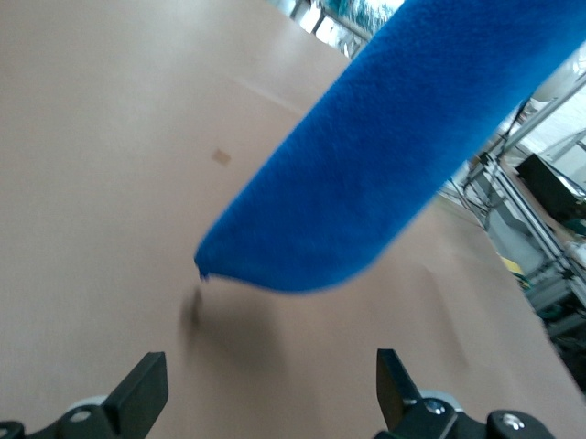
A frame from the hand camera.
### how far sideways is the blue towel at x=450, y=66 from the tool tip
Right 9.1 cm

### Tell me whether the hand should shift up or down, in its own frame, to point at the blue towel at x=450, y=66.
Up

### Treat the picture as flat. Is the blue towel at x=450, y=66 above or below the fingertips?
Above

